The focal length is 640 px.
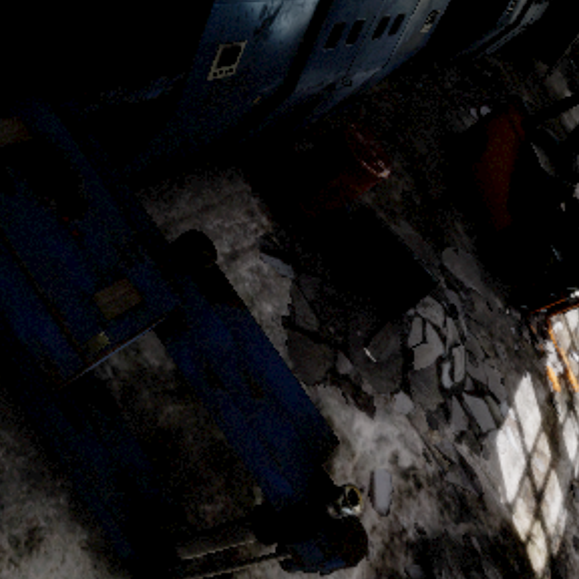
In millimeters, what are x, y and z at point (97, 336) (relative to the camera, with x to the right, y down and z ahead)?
(-691, 165, 2230)

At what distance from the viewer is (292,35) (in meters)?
4.88

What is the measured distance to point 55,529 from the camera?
355 centimetres

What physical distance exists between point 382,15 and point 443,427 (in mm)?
4037

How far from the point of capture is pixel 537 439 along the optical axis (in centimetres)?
808

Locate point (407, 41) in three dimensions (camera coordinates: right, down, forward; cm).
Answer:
(130, -286, 747)

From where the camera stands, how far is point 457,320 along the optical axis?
294 inches

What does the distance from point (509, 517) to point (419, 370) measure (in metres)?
1.70

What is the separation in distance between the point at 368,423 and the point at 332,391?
48 cm

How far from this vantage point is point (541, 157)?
30.4 ft

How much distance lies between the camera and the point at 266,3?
424cm

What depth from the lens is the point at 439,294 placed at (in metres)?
7.69

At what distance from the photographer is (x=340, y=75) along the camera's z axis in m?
6.05

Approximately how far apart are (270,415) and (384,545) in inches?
124

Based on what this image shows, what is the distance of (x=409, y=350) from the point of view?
6680 mm

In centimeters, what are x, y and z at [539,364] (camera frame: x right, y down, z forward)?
(320, 96, 902)
